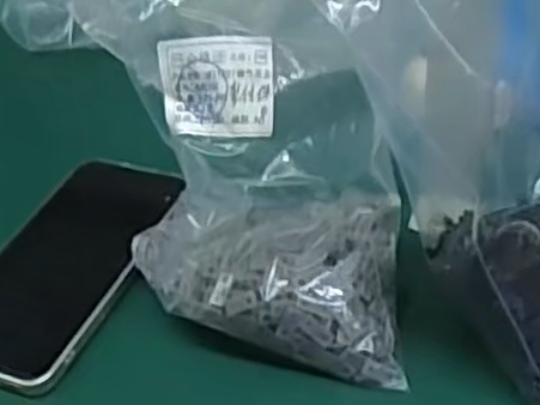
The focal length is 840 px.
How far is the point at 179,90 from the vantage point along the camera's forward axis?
0.341 meters

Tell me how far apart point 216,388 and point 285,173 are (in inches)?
4.32

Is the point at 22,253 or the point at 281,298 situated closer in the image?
the point at 281,298

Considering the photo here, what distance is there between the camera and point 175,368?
0.390 metres

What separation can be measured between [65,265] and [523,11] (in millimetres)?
248

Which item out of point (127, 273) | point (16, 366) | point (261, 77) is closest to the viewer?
point (261, 77)

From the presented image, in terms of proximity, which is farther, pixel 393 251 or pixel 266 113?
pixel 393 251

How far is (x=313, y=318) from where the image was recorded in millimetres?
359

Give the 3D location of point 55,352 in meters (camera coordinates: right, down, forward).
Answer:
(-0.099, 0.069, 0.381)

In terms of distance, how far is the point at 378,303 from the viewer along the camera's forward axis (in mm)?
372

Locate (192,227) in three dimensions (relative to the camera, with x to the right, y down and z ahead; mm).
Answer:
(-34, 11, 368)

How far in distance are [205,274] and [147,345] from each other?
51mm

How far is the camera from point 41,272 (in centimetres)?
42.3

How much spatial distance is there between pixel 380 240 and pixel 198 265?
0.288 feet

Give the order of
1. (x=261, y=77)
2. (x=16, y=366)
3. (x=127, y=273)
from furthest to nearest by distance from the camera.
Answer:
(x=127, y=273), (x=16, y=366), (x=261, y=77)

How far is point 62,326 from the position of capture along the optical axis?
1.286 feet

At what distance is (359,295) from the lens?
0.369 m

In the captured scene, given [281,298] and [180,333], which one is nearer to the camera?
[281,298]

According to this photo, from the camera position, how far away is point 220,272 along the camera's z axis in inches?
14.72

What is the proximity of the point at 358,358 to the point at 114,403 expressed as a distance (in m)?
0.112

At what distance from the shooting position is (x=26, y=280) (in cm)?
41.7

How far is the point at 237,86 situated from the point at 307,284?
3.59 inches

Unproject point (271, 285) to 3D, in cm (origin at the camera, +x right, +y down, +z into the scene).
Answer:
(0.0, 3.6, 36.1)
